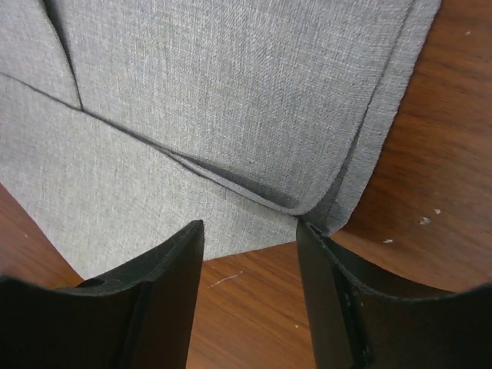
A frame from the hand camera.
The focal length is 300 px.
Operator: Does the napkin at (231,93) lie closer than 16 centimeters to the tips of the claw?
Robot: yes
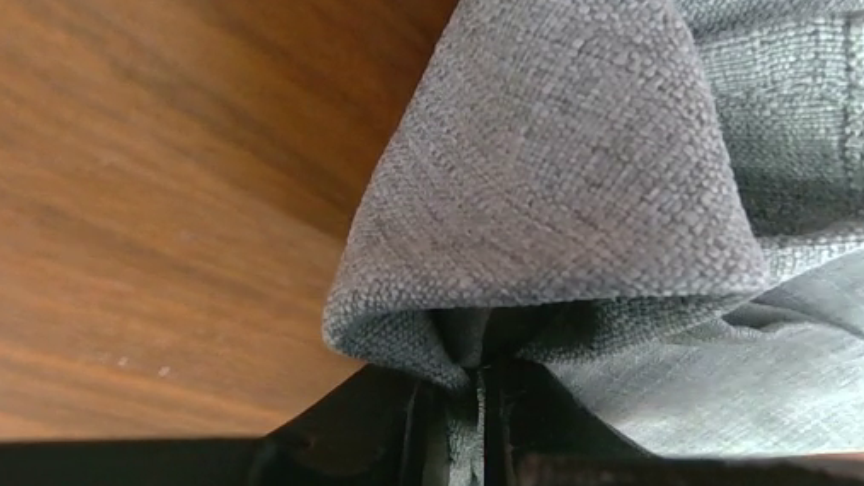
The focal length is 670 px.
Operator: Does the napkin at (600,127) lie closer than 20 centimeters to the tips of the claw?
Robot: yes
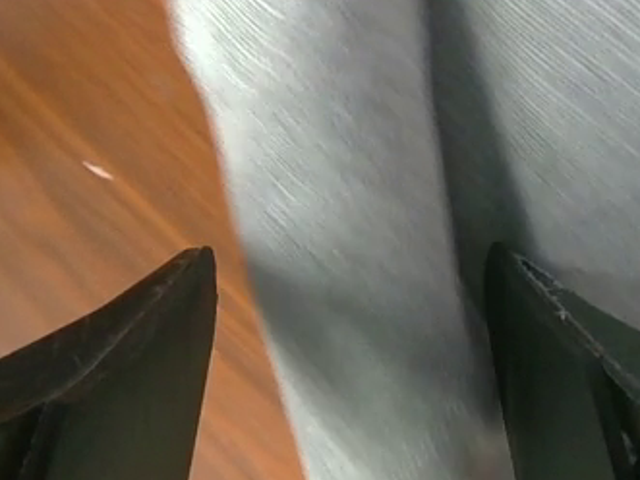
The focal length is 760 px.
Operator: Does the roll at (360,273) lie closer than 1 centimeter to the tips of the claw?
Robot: no
